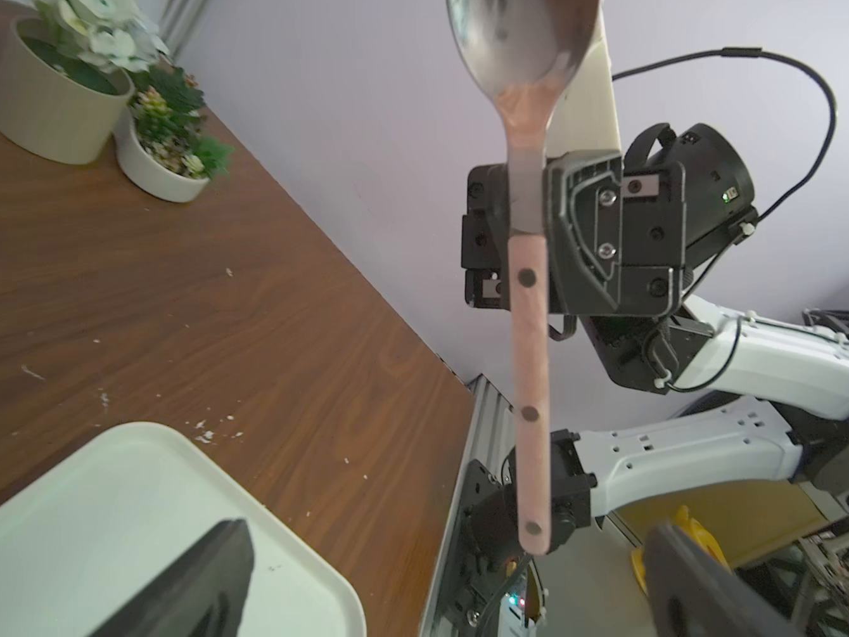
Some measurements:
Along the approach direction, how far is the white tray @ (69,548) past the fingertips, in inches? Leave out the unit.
3.7

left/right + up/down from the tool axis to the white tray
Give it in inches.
left: 8.4, down: 5.7

